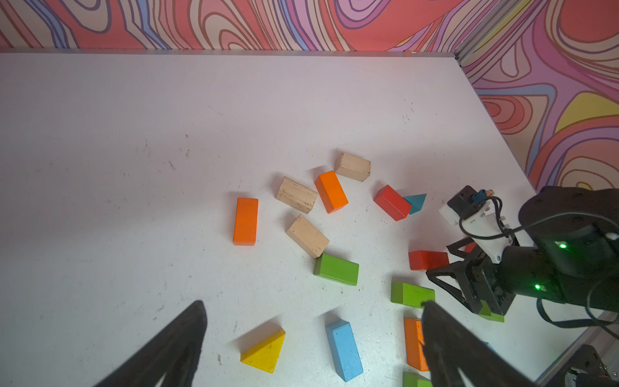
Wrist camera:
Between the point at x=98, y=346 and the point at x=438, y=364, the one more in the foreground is the point at x=438, y=364.
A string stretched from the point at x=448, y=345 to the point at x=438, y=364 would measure 0.013 m.
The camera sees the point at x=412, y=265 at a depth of 0.378 m.
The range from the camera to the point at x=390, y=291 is 0.356 m.
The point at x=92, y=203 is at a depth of 0.283 m.
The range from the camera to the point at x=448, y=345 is 0.076 m.
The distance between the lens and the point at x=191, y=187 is 0.324 m.
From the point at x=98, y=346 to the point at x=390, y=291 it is 0.385 m.
